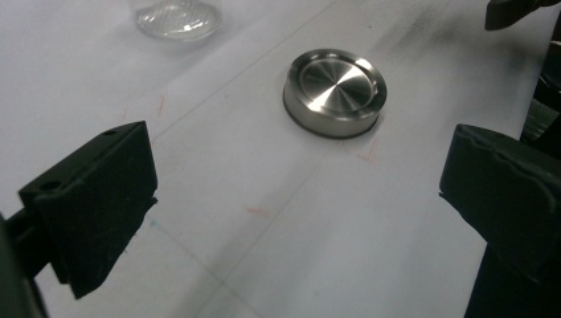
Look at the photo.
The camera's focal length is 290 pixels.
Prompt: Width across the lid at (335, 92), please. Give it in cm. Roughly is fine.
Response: 7 cm

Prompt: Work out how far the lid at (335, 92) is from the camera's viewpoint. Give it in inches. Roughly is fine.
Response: 8 in

